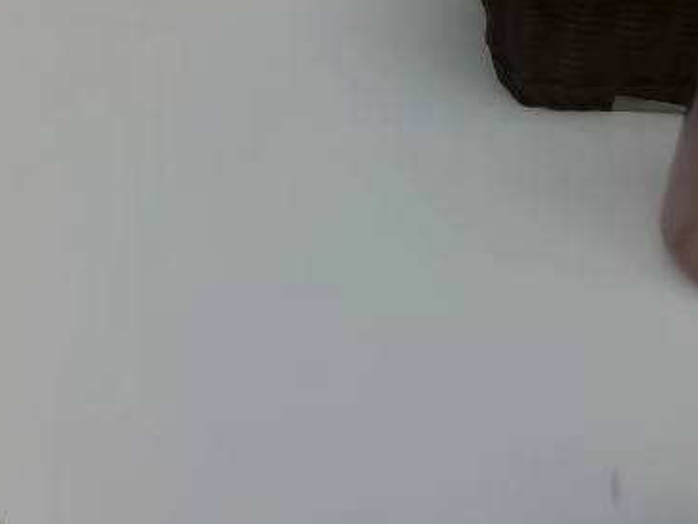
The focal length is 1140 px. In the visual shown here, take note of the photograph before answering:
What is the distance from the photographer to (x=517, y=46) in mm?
502

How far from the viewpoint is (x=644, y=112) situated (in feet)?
1.738

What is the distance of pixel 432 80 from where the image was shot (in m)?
0.544

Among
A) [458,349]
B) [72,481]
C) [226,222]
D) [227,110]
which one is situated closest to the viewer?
[72,481]

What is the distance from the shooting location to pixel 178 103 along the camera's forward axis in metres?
0.534

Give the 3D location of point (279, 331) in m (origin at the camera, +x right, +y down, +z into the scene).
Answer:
(-0.027, 0.027, 0.448)

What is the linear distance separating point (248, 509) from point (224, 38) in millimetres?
257

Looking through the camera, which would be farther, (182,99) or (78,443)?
(182,99)

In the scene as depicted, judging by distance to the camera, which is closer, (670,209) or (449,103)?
(670,209)

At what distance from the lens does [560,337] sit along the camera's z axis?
1.466 ft

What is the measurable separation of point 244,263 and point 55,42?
0.172m

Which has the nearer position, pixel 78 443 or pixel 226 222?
pixel 78 443

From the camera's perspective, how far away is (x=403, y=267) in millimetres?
470

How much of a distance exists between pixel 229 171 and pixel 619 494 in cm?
21.7

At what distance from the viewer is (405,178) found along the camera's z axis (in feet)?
1.650

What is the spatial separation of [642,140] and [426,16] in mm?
130

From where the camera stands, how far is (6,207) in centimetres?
49.1

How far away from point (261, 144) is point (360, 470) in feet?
0.564

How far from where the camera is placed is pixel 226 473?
40.8 cm

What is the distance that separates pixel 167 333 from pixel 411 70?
0.611ft

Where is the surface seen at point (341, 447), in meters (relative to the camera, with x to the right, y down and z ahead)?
(-0.003, 0.067, 0.415)

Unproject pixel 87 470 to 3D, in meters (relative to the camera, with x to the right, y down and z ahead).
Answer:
(-0.093, 0.074, 0.409)

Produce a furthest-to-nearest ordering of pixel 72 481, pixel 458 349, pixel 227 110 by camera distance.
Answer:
pixel 227 110
pixel 458 349
pixel 72 481
